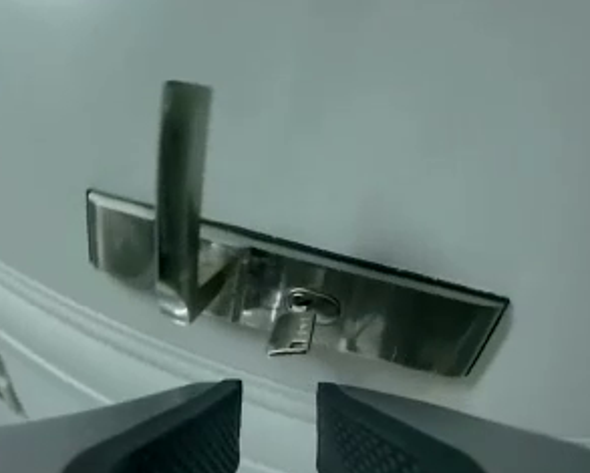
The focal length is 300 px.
pixel of the lever handle: (184, 194)
